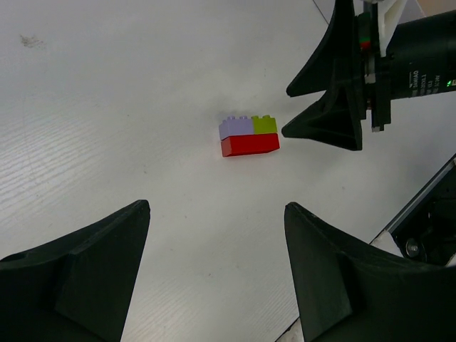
For the red lego, the width is 1 inch.
The estimate for the length of the red lego is 3 inches.
The small lime green plastic brick sits 13 inches from the camera.
